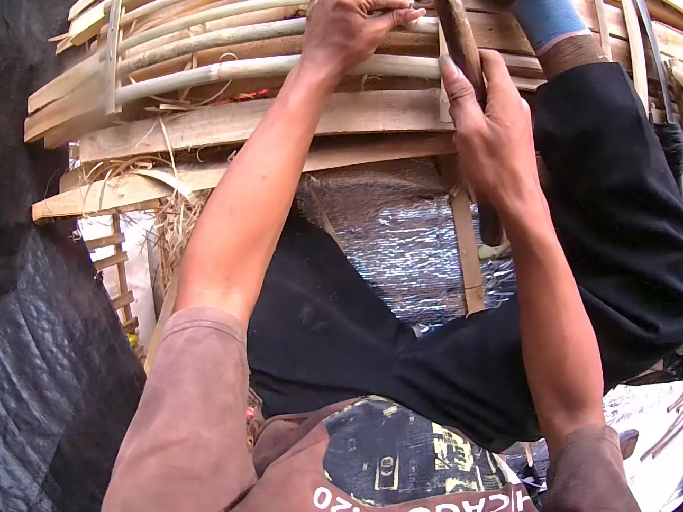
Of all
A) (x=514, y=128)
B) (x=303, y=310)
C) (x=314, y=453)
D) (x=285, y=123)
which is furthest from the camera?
(x=303, y=310)

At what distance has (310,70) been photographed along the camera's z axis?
0.26m

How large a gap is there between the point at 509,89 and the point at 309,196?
1.085ft

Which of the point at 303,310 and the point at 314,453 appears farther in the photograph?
the point at 303,310

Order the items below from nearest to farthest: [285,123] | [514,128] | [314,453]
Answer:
[514,128] → [285,123] → [314,453]

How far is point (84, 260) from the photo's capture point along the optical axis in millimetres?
555

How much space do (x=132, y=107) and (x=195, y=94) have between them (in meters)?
0.12

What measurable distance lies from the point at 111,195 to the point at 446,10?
51.0 cm

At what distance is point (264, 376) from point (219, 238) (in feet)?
0.83

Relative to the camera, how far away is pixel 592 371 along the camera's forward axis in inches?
8.34

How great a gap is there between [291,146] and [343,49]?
0.344ft

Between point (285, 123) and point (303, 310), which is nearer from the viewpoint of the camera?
point (285, 123)

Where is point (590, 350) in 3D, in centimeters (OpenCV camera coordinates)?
(21.7, 8.6, 21.4)

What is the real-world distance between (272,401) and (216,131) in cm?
36.6

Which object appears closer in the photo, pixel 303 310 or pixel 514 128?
pixel 514 128

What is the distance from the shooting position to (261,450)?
37.9 cm

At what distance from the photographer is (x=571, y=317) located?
21.5 centimetres

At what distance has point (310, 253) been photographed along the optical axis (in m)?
0.49

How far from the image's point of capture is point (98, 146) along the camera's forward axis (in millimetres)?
402

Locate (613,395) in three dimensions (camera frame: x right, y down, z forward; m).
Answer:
(0.553, 0.297, 0.444)

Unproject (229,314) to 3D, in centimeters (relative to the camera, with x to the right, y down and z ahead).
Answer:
(-8.4, 4.4, 23.0)

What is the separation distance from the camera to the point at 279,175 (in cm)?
26.0

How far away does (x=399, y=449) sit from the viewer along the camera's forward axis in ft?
0.94
